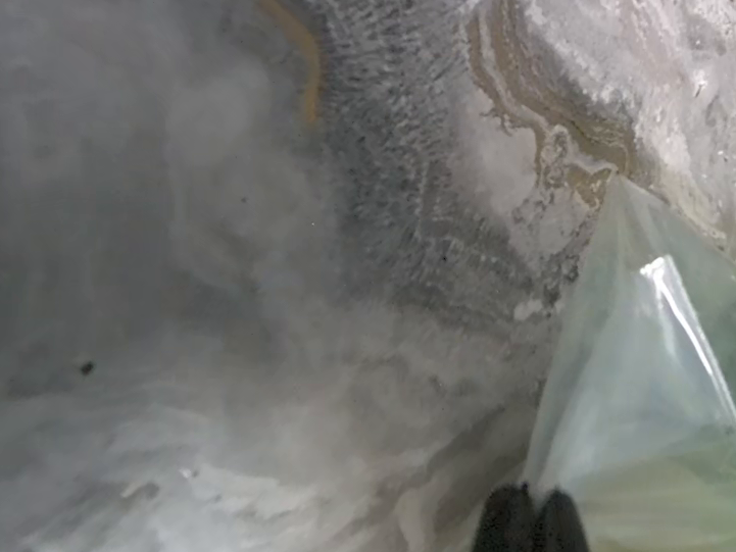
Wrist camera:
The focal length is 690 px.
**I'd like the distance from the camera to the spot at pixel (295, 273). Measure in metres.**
0.114 metres.

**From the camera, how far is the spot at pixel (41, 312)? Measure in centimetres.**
9.9 centimetres.

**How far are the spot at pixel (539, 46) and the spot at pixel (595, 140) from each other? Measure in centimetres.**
2.6 centimetres.

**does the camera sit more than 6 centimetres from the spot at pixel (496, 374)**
Yes.

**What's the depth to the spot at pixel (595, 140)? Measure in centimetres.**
13.8 centimetres.

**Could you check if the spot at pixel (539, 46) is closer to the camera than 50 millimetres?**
No.

